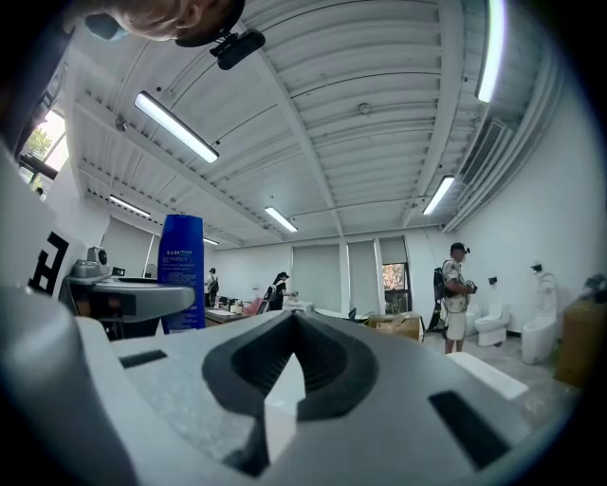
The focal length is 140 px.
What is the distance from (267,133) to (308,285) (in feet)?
11.891

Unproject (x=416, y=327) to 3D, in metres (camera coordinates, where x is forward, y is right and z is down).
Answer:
(1.652, 1.872, 1.354)

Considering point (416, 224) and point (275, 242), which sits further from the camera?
point (275, 242)

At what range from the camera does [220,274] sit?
5060 mm

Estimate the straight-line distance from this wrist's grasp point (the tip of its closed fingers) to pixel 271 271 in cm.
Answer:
443.1

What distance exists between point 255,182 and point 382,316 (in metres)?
3.583

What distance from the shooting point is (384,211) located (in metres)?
2.890

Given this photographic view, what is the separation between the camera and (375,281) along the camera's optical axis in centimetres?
337.9

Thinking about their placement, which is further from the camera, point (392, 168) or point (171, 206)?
point (171, 206)

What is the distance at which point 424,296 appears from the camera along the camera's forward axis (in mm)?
2660

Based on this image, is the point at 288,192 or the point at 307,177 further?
the point at 288,192

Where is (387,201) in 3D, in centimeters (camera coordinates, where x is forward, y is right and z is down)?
(221.6, 157.4, -70.7)

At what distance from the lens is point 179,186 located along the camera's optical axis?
2163 mm

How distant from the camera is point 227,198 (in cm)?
253.1

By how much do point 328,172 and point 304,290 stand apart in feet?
10.275

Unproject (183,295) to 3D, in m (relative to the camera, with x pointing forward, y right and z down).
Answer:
(0.112, -0.111, 0.052)

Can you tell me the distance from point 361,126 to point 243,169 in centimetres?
170.0

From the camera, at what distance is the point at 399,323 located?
1.870 metres

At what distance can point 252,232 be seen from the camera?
4260 millimetres

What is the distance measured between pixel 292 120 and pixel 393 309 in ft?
14.217

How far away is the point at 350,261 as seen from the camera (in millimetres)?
3772

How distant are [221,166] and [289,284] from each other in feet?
11.286

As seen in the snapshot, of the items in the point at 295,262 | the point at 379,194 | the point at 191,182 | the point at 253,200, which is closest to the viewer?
the point at 191,182

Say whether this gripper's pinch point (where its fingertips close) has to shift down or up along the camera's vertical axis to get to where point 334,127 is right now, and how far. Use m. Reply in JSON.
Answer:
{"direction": "up", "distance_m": 1.345}

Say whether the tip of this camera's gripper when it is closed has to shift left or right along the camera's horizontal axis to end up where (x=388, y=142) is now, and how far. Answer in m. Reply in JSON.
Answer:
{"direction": "right", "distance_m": 1.141}

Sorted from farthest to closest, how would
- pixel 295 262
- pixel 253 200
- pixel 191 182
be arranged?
pixel 295 262, pixel 253 200, pixel 191 182

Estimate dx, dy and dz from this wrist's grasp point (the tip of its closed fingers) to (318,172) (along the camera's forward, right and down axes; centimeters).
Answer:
(170.9, 28.4, -100.0)
